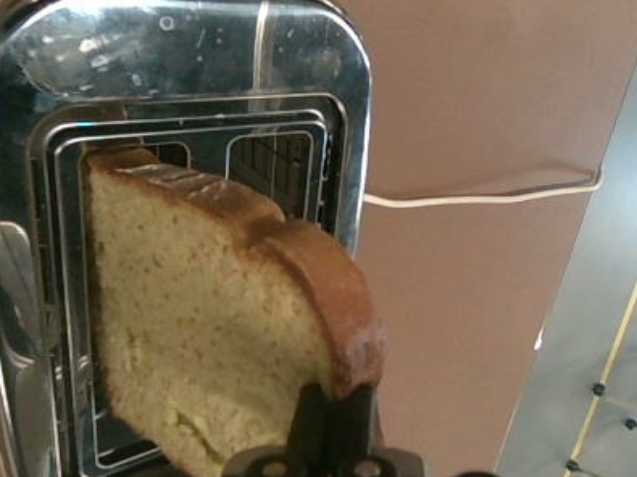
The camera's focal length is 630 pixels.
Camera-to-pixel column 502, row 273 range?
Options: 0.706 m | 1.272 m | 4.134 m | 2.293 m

0.706 m

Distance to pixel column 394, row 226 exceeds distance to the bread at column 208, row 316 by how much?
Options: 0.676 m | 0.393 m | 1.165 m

0.393 m

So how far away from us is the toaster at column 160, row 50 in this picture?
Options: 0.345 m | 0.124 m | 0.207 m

0.207 m

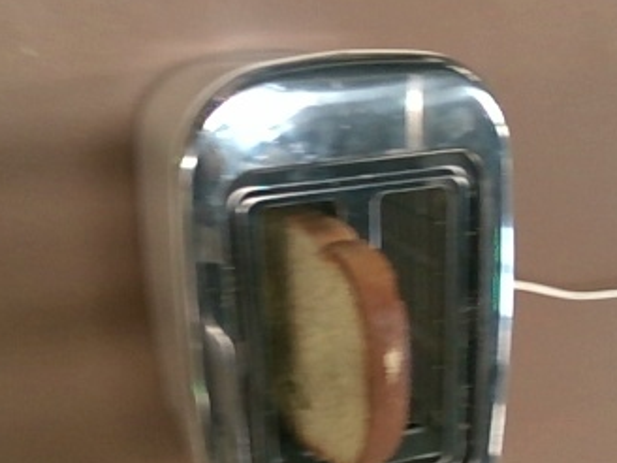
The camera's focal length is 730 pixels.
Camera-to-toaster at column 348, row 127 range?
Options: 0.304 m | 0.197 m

0.304 m

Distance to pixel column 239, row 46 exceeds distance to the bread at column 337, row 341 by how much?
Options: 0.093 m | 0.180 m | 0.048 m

0.180 m

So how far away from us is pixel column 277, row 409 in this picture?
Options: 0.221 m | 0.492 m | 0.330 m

0.330 m

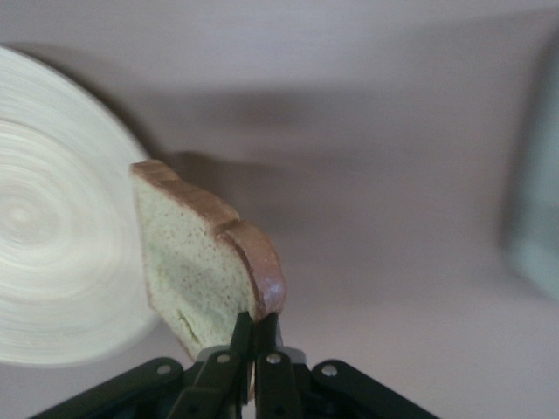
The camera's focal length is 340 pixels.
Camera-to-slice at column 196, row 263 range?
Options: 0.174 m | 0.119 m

0.174 m

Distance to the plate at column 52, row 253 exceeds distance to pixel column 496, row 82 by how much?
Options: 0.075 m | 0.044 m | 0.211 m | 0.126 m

0.044 m

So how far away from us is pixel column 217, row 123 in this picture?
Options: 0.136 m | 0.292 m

0.292 m

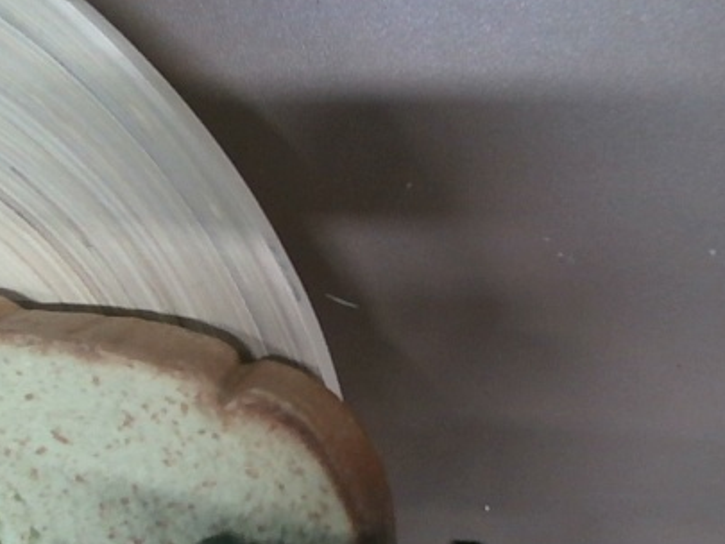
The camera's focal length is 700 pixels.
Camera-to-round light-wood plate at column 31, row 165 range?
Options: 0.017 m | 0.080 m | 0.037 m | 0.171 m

0.171 m

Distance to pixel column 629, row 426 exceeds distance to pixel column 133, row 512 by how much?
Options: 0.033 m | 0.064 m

0.033 m

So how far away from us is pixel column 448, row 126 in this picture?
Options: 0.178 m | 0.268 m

0.178 m

